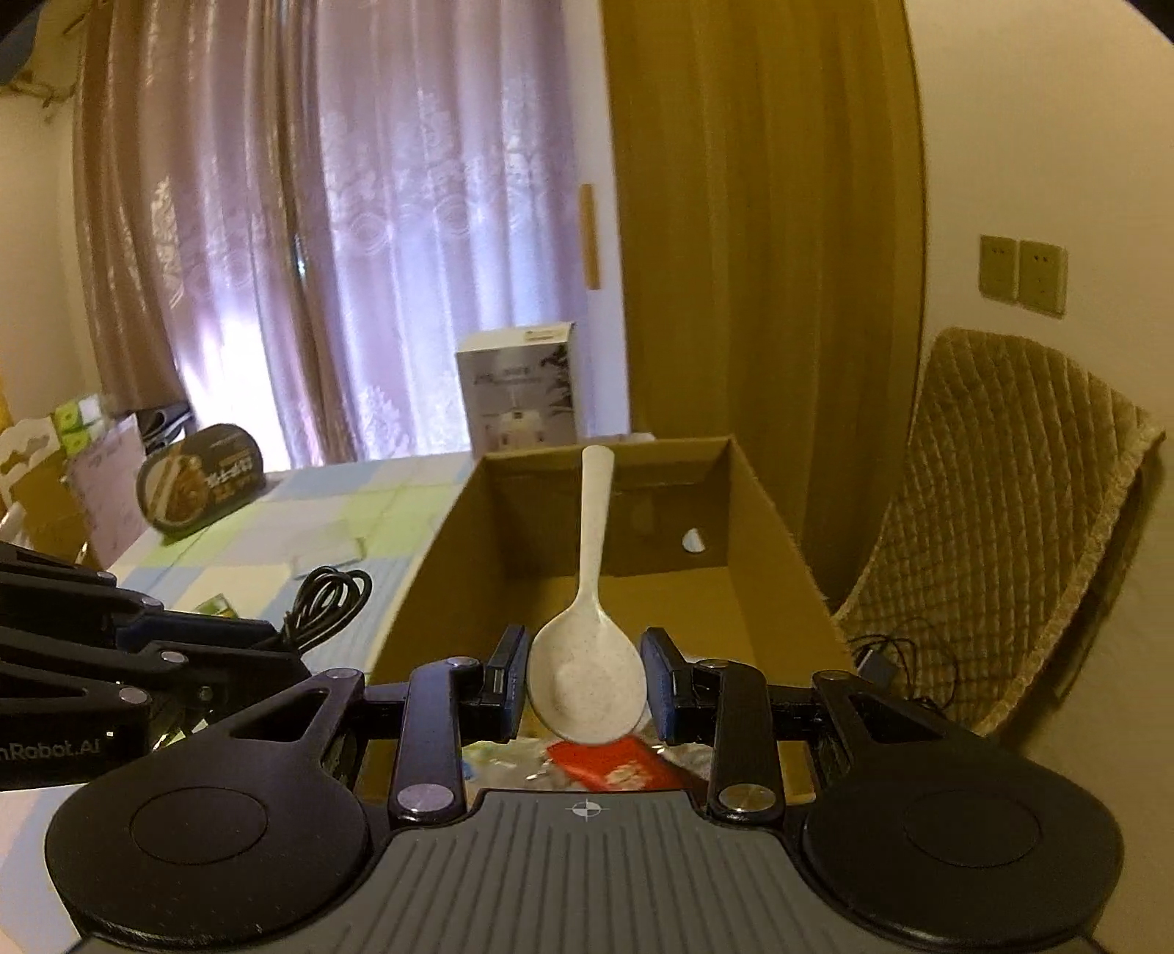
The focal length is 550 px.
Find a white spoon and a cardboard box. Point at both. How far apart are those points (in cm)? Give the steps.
White spoon: pixel (585, 674), depth ≈ 14.2 cm
Cardboard box: pixel (519, 376), depth ≈ 61.9 cm
Difference in the image plane ≈ 20.9 cm
Depth difference = 61.9 − 14.2 = 47.7 cm
Total distance = √(difference in the image plane² + depth difference²) = √(20.9² + 47.7²) = 52.1 cm
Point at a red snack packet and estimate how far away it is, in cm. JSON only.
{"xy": [625, 763], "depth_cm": 22.2}
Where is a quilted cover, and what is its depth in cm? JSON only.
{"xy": [1025, 455], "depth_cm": 49.7}
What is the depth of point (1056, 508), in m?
0.442
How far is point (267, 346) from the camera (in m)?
1.432
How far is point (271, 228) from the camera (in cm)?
127.8
